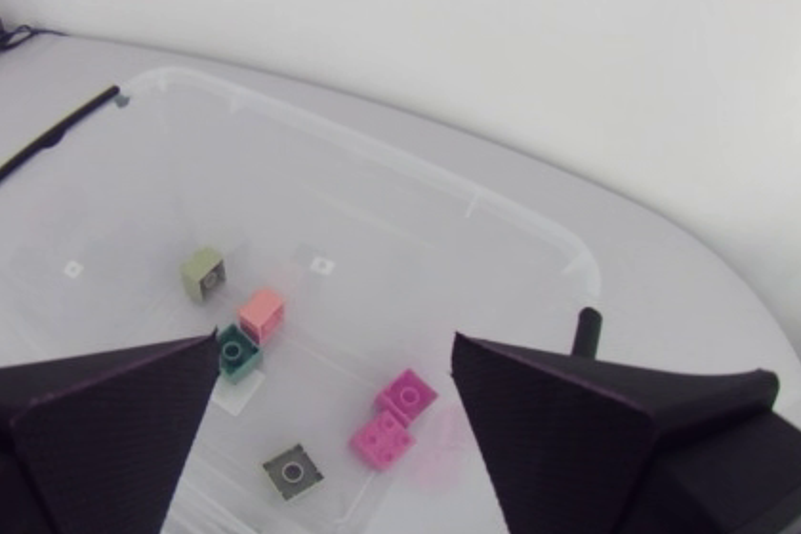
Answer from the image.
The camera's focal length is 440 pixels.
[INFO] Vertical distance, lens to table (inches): 12.1
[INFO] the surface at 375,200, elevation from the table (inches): 5.8
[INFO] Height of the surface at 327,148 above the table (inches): 6.5
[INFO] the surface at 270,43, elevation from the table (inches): 1.7
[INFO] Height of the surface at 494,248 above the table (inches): 6.0
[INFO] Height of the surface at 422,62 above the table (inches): 2.8
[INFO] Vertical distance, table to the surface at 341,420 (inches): 0.0
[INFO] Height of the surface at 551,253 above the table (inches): 6.5
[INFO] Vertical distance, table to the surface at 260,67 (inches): 0.0
